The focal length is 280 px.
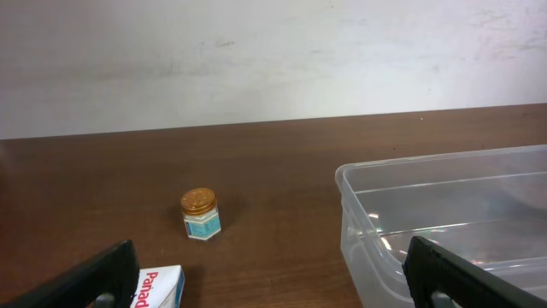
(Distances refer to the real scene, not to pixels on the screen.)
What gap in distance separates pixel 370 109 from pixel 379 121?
0.143 feet

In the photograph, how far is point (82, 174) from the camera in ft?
1.512

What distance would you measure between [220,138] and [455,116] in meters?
0.520

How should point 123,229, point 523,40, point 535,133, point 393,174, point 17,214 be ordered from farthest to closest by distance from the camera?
point 523,40, point 535,133, point 17,214, point 123,229, point 393,174

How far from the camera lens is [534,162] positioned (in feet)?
0.962

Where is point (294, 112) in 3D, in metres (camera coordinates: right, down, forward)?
(0.045, -0.095, 0.627)

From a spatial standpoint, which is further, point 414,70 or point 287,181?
point 414,70

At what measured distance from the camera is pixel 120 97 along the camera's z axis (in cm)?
57.7

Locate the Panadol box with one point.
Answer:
(158, 286)

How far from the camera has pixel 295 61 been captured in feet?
1.879

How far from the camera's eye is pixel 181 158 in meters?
0.495

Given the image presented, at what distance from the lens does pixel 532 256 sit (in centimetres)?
29.0

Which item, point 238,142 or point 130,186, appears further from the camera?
point 238,142

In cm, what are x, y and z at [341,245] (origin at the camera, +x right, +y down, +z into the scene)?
(7.4, 10.0, 30.5)

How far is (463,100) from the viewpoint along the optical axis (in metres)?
0.649

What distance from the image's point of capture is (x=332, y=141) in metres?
0.535

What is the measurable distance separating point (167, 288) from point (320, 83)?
492 millimetres

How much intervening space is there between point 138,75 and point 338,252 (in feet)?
1.659
